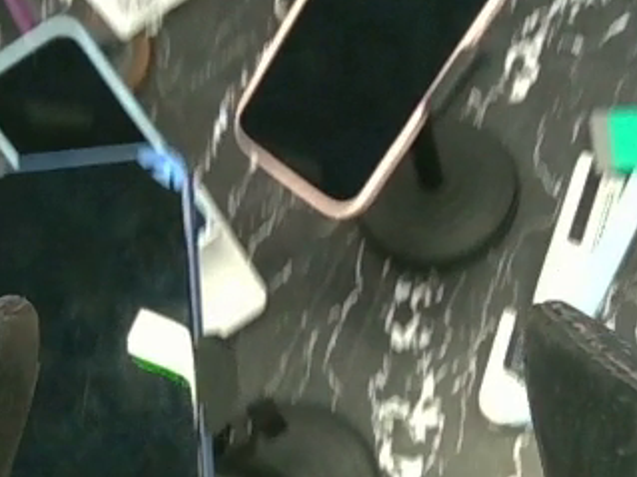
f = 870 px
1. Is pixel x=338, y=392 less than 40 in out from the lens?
yes
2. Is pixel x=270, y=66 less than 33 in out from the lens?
yes
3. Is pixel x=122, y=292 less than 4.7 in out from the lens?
no
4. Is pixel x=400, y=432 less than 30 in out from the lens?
yes
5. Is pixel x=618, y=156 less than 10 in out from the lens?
no
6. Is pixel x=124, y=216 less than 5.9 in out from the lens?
no
